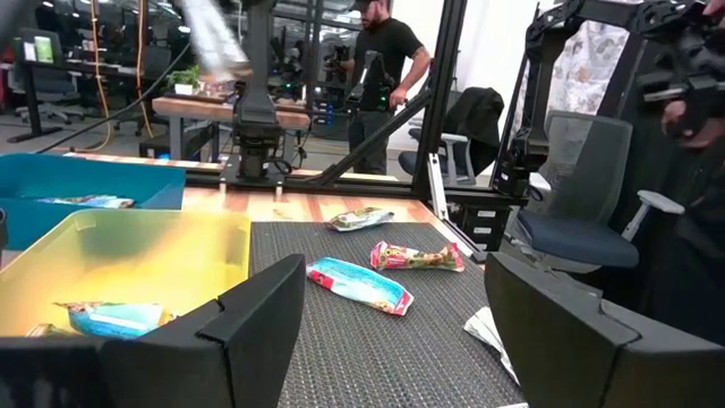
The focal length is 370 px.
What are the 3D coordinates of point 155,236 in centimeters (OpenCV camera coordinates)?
(-24.9, 3.4, 43.5)

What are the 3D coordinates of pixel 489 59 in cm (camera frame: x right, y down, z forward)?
(107.3, -127.4, 313.2)

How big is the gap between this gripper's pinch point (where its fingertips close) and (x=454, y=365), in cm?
28.6

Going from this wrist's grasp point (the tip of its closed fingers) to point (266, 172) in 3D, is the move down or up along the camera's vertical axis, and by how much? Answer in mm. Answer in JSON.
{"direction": "up", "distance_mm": 92}

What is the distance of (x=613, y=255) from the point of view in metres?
1.74

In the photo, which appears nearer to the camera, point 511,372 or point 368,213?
point 511,372

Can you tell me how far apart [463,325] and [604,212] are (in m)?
2.04

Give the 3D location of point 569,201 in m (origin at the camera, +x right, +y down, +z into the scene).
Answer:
(1.159, -0.039, 2.070)

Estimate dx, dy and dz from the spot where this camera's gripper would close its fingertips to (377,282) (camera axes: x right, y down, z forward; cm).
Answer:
(0.5, 6.8, 31.7)

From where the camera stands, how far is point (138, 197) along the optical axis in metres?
0.59

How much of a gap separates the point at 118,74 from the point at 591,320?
4443 millimetres

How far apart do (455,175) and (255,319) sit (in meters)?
2.68

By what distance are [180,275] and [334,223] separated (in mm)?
245

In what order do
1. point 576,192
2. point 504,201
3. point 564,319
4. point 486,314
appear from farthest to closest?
point 576,192
point 504,201
point 486,314
point 564,319

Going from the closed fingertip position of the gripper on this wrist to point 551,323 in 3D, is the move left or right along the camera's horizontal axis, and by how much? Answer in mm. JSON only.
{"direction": "right", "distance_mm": 28}

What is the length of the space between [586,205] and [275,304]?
233.9cm

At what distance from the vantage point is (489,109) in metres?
2.53

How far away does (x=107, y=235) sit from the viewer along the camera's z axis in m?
0.42

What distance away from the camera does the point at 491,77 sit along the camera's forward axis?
3.12 meters

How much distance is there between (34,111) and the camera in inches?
139.47

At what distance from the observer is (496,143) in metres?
2.59

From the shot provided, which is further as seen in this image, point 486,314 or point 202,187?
point 202,187

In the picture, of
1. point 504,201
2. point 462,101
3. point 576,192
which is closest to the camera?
point 504,201

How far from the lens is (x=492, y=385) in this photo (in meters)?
0.33

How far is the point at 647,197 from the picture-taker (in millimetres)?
1747

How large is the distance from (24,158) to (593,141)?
2345 mm

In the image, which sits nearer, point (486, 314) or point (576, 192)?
point (486, 314)
